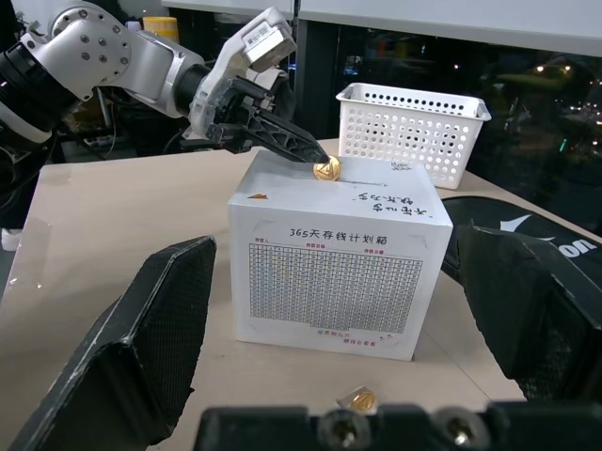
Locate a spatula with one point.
not found
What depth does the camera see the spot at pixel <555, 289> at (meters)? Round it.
0.07
